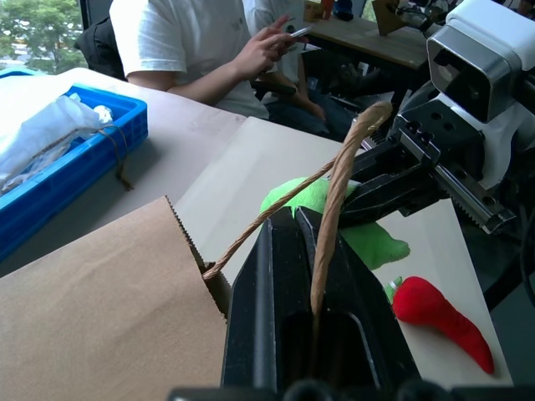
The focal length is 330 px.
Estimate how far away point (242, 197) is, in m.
0.449
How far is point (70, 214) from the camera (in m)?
0.366
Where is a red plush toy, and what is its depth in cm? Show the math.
Pixel: (419, 304)
Opposite edges: (397, 290), (487, 345)
Size in pixels = √((487 − 397)² + (345 − 290)²) = 105 px
Real size ≈ 9.5 cm
Depth = focal length × real size ÷ size in pixels = 330 × 9.5 ÷ 105 = 29.9 cm
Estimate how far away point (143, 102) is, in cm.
48.7
